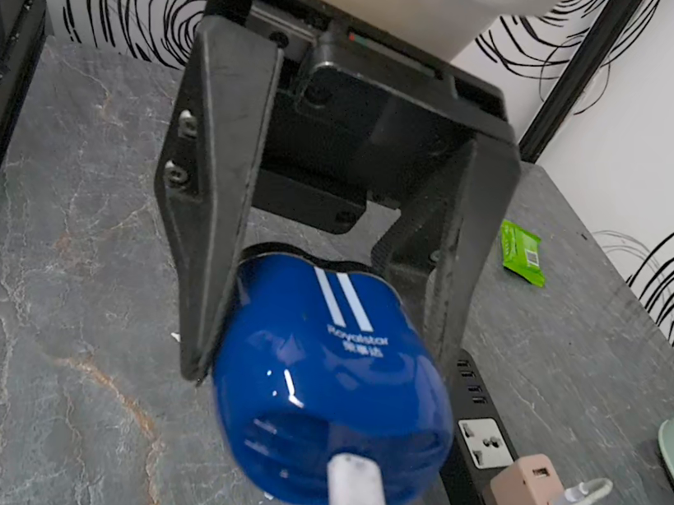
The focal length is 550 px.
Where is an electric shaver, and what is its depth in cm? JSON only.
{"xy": [327, 393], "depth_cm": 10.9}
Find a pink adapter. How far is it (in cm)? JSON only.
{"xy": [525, 492], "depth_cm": 32.4}
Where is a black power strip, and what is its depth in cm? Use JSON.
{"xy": [484, 426], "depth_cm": 40.2}
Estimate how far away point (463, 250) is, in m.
0.159
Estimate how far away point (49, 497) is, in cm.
28.7
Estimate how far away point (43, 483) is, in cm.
29.0
